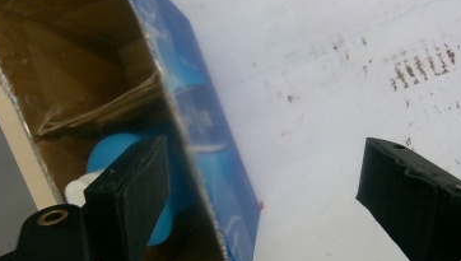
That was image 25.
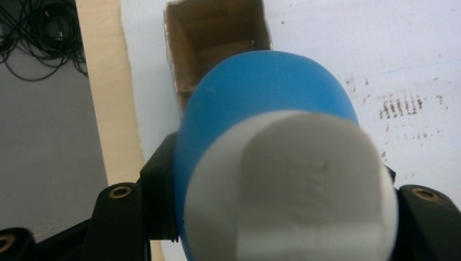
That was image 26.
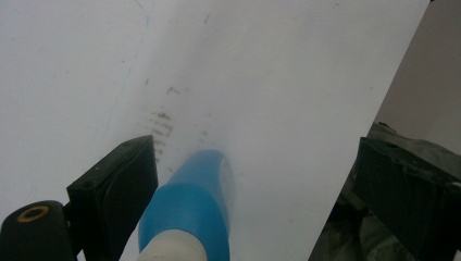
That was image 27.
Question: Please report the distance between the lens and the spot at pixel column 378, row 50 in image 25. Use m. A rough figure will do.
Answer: 0.31 meters.

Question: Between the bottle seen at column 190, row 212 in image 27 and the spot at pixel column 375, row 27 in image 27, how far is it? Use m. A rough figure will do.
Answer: 0.30 meters.

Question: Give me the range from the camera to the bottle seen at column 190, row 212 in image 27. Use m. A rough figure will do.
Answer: 0.13 meters.

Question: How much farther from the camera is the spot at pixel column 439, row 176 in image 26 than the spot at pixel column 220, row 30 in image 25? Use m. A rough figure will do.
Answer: 0.07 meters.

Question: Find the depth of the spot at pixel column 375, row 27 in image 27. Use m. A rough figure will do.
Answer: 0.28 meters.

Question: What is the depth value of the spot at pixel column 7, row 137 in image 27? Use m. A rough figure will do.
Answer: 0.30 meters.

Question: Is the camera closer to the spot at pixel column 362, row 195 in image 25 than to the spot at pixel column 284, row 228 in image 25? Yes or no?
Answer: Yes.

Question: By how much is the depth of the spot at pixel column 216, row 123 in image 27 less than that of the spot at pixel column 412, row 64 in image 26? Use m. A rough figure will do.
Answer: 0.10 meters.

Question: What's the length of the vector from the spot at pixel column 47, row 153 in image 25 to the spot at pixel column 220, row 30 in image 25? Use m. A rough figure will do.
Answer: 0.22 meters.

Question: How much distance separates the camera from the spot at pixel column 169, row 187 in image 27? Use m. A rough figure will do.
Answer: 0.14 meters.

